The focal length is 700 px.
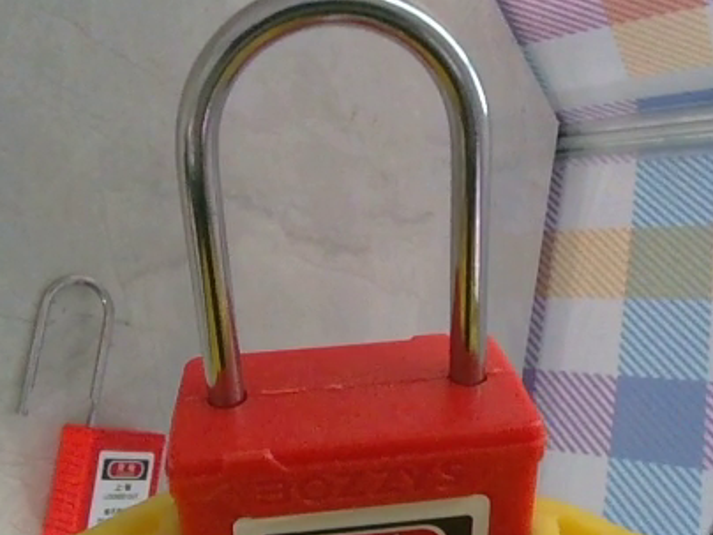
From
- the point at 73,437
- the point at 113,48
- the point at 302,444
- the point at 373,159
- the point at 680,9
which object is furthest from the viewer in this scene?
the point at 680,9

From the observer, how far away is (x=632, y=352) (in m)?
0.73

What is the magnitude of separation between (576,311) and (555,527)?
0.74 metres

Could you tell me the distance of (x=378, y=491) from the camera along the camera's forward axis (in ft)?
0.23

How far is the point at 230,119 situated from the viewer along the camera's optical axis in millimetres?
355

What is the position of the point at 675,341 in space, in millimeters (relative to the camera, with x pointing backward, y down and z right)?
(-718, 77, 332)

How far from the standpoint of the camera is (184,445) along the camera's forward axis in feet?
0.23

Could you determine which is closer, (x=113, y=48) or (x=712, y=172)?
(x=113, y=48)

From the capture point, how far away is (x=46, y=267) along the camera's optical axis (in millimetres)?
269

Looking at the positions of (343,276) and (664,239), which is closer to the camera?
(343,276)

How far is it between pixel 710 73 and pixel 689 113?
0.06m

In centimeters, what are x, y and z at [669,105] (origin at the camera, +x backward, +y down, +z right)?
(-78.6, -18.4, 35.6)

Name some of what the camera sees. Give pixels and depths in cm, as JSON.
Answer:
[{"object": "shackle", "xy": [332, 173], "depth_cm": 43.1}]

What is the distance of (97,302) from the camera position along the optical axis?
288mm

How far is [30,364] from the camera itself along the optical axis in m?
0.26

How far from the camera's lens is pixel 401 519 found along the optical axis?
0.235ft

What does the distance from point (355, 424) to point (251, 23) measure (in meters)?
0.04

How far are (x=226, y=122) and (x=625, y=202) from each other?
1.953 ft
